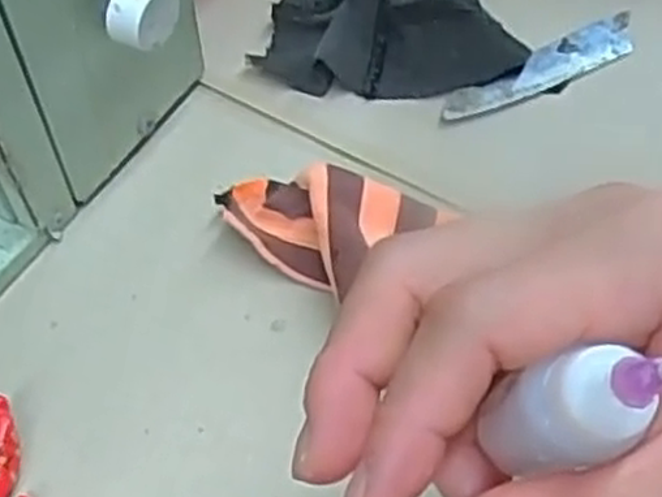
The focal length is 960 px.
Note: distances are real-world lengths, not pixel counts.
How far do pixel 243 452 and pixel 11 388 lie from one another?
0.086 meters

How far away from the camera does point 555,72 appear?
41.4cm

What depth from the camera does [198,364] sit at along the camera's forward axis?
0.340 m

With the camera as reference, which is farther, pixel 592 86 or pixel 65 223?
pixel 592 86

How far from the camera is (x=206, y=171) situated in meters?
0.386

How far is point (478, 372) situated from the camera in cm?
17.4

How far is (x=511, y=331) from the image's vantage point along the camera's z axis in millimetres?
174

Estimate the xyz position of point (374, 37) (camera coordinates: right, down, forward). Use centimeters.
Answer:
(1.9, -9.0, 41.2)

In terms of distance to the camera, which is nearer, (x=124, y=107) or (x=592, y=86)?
(x=124, y=107)

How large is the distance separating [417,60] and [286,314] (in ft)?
0.418

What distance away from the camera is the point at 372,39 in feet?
1.358

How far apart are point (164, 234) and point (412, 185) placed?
10.0 cm

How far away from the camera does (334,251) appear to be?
1.098 ft

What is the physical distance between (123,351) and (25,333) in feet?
0.123

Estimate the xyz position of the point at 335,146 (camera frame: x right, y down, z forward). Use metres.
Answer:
(0.002, -0.042, 0.392)

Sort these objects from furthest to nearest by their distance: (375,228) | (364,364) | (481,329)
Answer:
(375,228) → (364,364) → (481,329)

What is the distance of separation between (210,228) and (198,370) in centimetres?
5.8

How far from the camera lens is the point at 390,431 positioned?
0.574 feet

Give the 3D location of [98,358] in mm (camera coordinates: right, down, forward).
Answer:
(-83, 40, 341)

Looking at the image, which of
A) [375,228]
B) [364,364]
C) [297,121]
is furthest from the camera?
[297,121]

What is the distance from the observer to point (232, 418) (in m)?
0.329

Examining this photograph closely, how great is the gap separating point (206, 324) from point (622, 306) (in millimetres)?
200
